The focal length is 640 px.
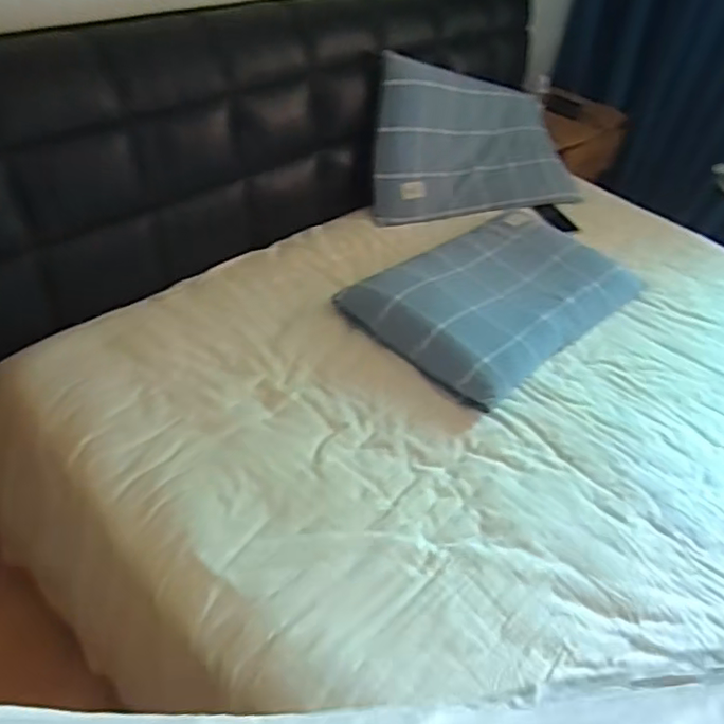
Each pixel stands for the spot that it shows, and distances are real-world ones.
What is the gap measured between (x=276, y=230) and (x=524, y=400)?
0.715 metres

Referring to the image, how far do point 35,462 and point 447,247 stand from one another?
99.6 centimetres

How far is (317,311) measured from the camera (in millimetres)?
1339

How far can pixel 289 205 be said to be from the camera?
1.553 metres

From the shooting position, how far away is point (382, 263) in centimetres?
149.3

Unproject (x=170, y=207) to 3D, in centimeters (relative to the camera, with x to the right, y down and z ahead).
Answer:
(-39.8, -32.1, 133.6)

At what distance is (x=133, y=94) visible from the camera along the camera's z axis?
1190 millimetres

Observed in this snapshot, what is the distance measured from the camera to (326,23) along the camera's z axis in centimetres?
146.9

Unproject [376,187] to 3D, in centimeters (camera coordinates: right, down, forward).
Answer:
(3.7, -45.0, 165.6)

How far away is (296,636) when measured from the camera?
0.881m

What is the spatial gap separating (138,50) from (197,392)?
2.074 ft

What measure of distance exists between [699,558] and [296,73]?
1.269 meters

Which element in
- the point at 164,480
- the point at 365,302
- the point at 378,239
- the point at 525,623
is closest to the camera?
the point at 525,623

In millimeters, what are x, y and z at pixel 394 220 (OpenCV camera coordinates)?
(85, -372, 1685)

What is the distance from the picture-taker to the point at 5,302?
3.906ft

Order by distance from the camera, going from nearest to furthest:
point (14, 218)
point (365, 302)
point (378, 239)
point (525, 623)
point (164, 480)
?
point (525, 623), point (164, 480), point (14, 218), point (365, 302), point (378, 239)

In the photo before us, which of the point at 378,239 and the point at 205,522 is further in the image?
the point at 378,239

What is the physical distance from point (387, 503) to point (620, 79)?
6.673 feet

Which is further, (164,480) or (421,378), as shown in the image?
(421,378)

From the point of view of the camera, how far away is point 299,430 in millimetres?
1137

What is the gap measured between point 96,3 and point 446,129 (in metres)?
0.889

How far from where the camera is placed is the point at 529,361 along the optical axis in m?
1.290

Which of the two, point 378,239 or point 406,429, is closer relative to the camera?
point 406,429
